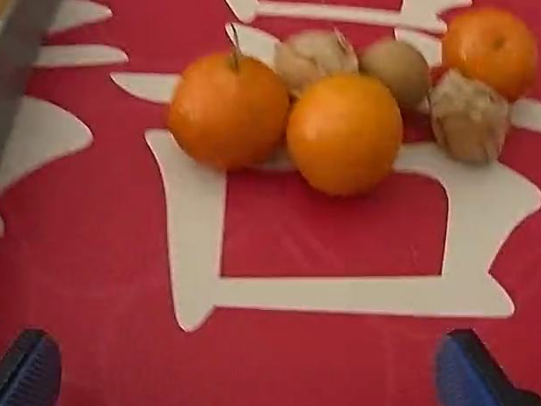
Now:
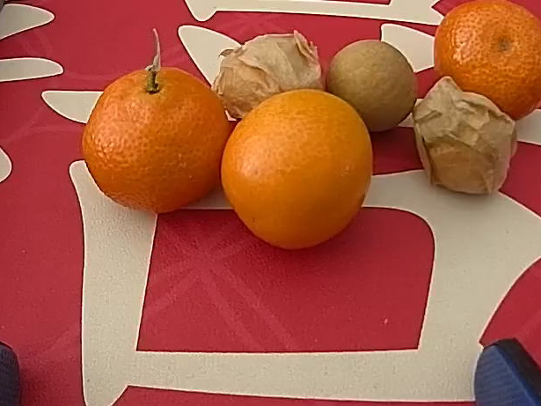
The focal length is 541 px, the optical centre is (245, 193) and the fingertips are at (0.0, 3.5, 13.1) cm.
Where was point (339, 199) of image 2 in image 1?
[380, 159]
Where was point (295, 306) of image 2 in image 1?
[344, 243]
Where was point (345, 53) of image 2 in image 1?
[373, 48]
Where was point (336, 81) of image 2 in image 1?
[369, 70]
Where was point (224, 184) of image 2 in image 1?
[289, 146]
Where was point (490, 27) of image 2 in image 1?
[489, 31]
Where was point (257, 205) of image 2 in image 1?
[317, 162]
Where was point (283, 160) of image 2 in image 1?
[339, 126]
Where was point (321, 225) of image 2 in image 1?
[365, 180]
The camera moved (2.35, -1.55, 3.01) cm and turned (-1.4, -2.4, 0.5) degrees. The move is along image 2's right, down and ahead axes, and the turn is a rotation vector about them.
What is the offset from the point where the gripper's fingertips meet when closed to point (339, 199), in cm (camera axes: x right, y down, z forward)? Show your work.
Match in image 1: (380, 159)
Lens distortion: small
With the camera's turn undone = (380, 159) rotated by (1.4, 2.4, -0.5) degrees = (404, 144)
Parallax in x = 404 - 339 = 65 px
Pixels from centre = 404 - 245 = 159 px
Depth = (focal length * move right - pixels from centre * move ahead) / parallax = (541 * 2.35 - 159 * 3.01) / 65 = (1271.35 - 478.59) / 65 = 792.76 / 65 = 12.2 cm
Right of the camera = (x - centre x) * depth / focal length = (339 - 245) * 12.2 / 541 = 2.1 cm
Down from the camera = (y - centre y) * depth / focal length = (199 - 193) * 12.2 / 541 = 0.1 cm
Offset = (right, down, depth) - fingertips = (2.1, 0.1, 12.2) - (0.0, 3.5, 13.1) = (2.1, -3.4, -0.9) cm
Between the fingers? no
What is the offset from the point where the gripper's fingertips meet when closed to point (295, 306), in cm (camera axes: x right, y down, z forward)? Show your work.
Match in image 1: (344, 243)
Lens distortion: small
With the camera's turn undone = (344, 243) rotated by (1.4, 2.4, -0.5) degrees = (368, 229)
Parallax in y = 229 - 306 = -77 px
Pixels from centre = 229 - 193 = 36 px
Depth = (focal length * move down - pixels from centre * move ahead) / parallax = (541 * (-1.55) - 36 * 3.01) / (-77) = (-838.55 - 108.36) / (-77) = -946.91 / (-77) = 12.3 cm
Right of the camera = (x - centre x) * depth / focal length = (295 - 245) * 12.3 / 541 = 1.1 cm
Down from the camera = (y - centre y) * depth / focal length = (306 - 193) * 12.3 / 541 = 2.6 cm
Offset = (right, down, depth) - fingertips = (1.1, 2.6, 12.3) - (0.0, 3.5, 13.1) = (1.1, -0.9, -0.8) cm
Between the fingers? maybe
